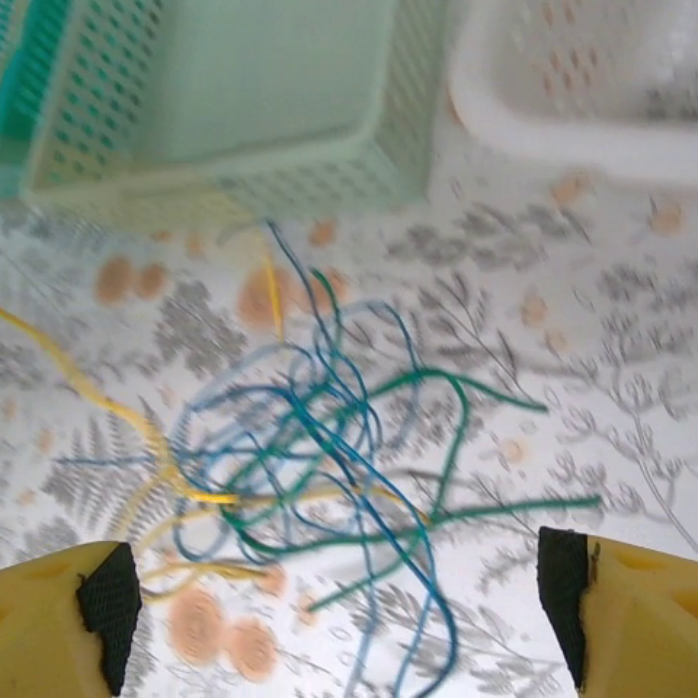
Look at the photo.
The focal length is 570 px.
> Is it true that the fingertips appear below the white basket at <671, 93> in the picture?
yes
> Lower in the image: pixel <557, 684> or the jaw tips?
pixel <557, 684>
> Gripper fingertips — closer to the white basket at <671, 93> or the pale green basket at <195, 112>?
the white basket
